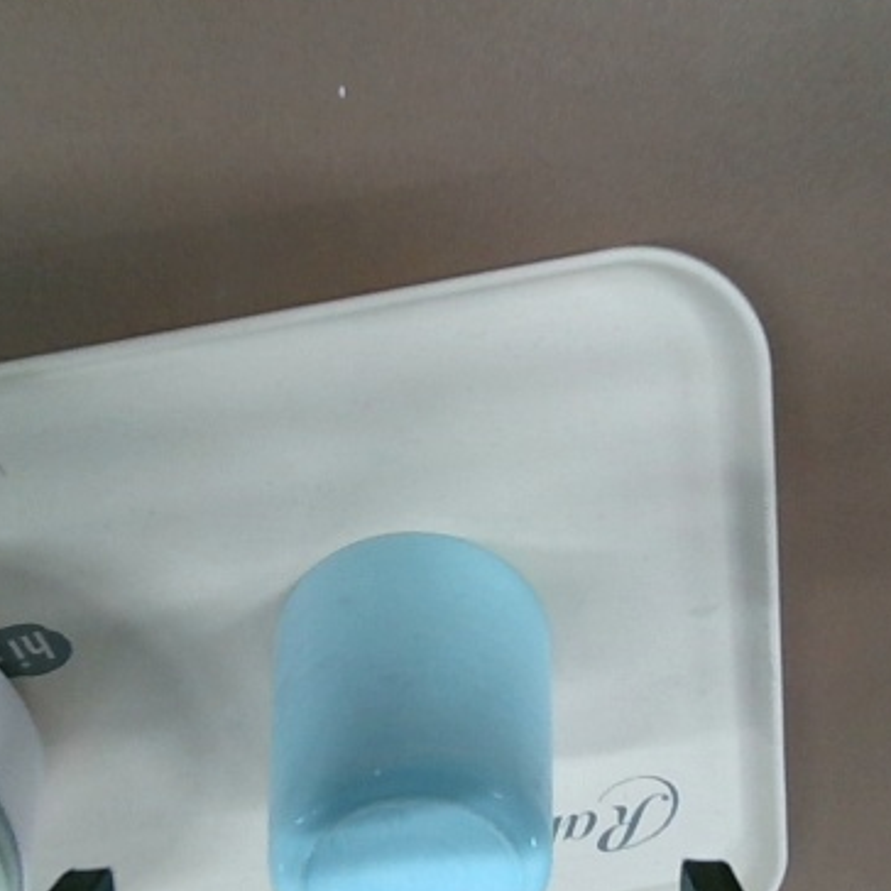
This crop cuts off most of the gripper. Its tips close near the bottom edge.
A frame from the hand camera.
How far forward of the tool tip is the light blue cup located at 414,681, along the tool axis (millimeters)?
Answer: 35 millimeters
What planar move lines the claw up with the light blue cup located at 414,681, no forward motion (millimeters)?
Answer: right by 0 millimeters, up by 26 millimeters
